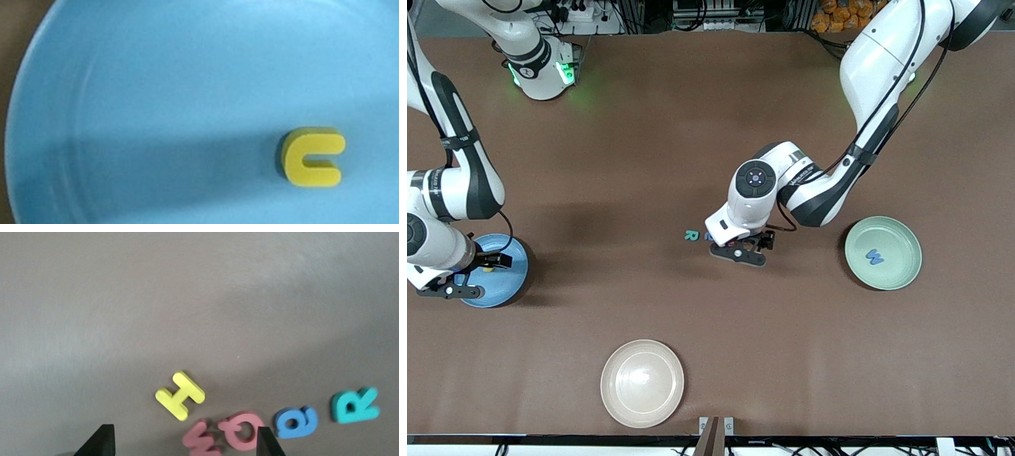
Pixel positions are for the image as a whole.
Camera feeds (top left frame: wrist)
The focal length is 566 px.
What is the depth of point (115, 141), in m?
0.214
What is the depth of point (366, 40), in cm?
22.5
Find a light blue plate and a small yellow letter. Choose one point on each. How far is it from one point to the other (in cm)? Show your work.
Light blue plate: at (142, 45), depth ≈ 20.8 cm
Small yellow letter: at (296, 160), depth ≈ 22.3 cm
Gap across the image ≈ 7.4 cm
Depth gap = 22.3 - 20.8 = 1.5 cm
Total distance = √(gap across the image² + depth gap²) = √(7.4² + 1.5²) = 7.6 cm
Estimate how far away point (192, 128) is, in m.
0.219
